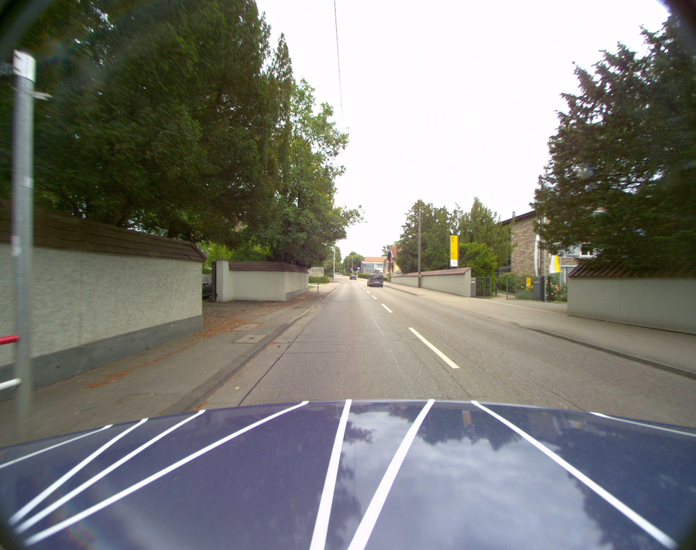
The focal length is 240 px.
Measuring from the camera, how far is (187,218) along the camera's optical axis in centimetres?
425

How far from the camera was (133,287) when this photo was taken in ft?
14.5

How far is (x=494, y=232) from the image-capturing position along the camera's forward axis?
70.0 feet

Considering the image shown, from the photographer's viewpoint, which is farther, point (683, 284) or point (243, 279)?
point (243, 279)

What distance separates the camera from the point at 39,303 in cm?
306

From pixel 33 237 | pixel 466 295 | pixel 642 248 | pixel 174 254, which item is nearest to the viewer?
pixel 33 237

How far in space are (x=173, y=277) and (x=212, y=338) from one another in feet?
5.89

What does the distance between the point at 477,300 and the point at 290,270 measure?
12.4 meters

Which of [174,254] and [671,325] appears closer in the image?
[174,254]

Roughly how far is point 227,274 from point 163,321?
8.47 metres

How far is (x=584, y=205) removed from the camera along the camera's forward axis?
29.5 ft

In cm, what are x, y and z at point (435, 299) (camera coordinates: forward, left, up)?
(1706, -600, -153)

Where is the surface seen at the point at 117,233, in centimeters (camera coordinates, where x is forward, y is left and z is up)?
(470, 446, 85)

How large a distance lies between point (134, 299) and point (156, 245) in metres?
1.29

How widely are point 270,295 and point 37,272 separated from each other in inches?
446

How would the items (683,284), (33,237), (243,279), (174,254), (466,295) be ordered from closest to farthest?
(33,237), (174,254), (683,284), (243,279), (466,295)

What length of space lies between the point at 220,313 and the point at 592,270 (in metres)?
14.0

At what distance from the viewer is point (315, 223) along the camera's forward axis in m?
15.3

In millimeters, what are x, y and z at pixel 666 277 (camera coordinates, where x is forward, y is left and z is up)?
(6518, -8468, 5)

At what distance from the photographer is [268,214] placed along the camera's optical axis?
5.33 meters

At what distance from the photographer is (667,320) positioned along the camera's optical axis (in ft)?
21.1

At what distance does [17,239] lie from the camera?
289cm

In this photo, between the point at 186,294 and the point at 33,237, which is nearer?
the point at 33,237
